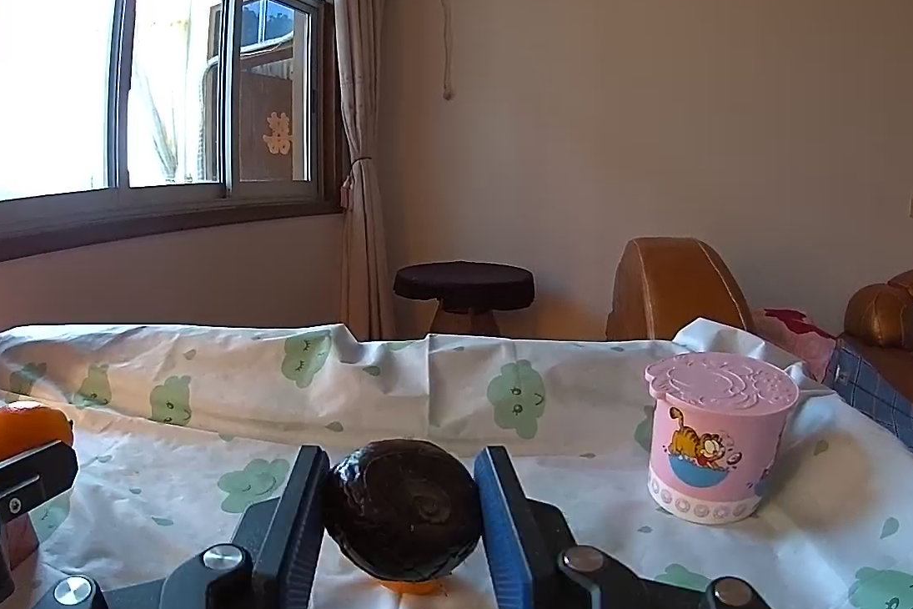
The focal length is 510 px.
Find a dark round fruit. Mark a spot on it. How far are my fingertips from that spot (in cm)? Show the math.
Where the fingertips would meet: at (401, 468), depth ≈ 12.9 cm
Dark round fruit: at (401, 508), depth ≈ 10.6 cm
Forward = object depth − fingertip depth = 10.6 − 12.9 = -2.3 cm
Right of the fingertips ≈ 0.0 cm
Down from the fingertips ≈ 0.2 cm
Distance = √(forward² + right² + down²) = √((-2.3)² + 0.0² + 0.2²) = 2.3 cm
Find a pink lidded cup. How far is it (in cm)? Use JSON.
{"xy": [718, 437], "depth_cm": 24.0}
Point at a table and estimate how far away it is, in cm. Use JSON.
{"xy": [795, 601], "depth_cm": 17.4}
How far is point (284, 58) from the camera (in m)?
2.136
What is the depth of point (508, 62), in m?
2.232
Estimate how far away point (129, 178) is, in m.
1.447
